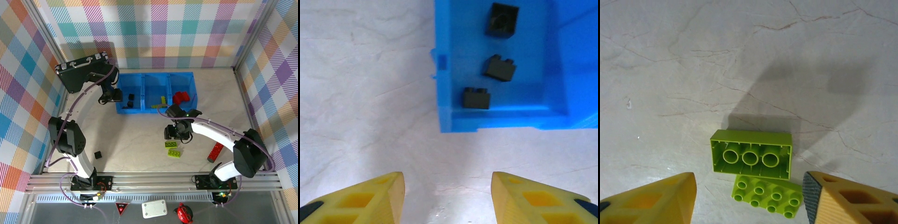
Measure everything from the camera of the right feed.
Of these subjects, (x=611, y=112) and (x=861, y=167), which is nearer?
(x=861, y=167)

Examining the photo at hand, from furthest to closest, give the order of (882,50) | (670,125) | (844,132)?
1. (670,125)
2. (844,132)
3. (882,50)

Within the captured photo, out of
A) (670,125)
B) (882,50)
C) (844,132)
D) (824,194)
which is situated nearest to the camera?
(824,194)

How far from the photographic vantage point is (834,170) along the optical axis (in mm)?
157

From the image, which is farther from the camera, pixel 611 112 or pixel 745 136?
pixel 611 112

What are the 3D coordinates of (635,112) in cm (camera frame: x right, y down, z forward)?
(-10.9, 0.1, 17.8)

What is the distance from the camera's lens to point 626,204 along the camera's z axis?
6.3 cm

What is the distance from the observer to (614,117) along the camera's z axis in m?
0.18

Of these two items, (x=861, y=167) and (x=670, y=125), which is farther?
(x=670, y=125)

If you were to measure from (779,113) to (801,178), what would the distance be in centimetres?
6.6

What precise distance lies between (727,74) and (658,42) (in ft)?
0.21

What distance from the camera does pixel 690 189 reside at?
0.09 m

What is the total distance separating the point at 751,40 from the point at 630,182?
0.21 metres

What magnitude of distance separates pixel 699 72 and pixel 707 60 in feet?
0.04

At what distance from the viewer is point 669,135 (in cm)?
17.9

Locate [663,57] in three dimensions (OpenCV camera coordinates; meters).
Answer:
(-0.071, -0.047, 0.153)

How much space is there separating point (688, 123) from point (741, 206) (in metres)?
0.10

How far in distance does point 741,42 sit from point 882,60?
0.10 meters

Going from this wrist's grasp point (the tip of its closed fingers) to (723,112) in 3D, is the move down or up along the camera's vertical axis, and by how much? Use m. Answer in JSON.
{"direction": "up", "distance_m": 0.035}

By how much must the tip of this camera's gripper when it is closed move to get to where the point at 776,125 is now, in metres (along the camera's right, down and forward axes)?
(0.023, -0.024, 0.061)

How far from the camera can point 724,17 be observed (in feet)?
0.44

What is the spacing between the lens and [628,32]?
0.499 ft

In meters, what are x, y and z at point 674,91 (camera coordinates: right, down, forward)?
(-0.063, -0.019, 0.162)

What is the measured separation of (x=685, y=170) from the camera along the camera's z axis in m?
0.19

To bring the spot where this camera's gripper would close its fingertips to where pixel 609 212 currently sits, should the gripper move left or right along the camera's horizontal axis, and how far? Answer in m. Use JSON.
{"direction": "left", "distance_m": 0.045}

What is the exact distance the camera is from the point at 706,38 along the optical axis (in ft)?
0.46

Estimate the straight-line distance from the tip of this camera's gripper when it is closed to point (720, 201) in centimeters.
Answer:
12.1
